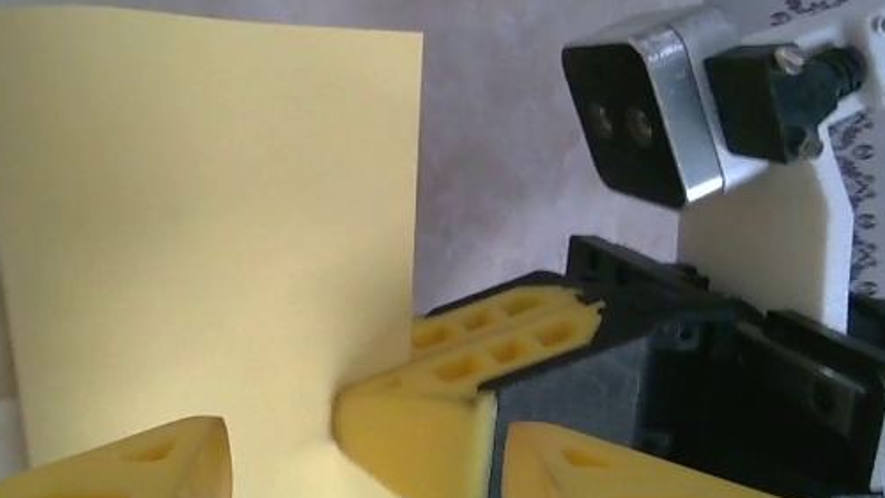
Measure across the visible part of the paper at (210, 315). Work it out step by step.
Physical size ≈ 8.6 cm
Edge pixels: (6, 307), (407, 323)
Size in pixels = √((407 - 6)² + (323 - 307)²) = 401 px
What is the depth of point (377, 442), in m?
0.152
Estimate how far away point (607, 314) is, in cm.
15.8
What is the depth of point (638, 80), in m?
0.151
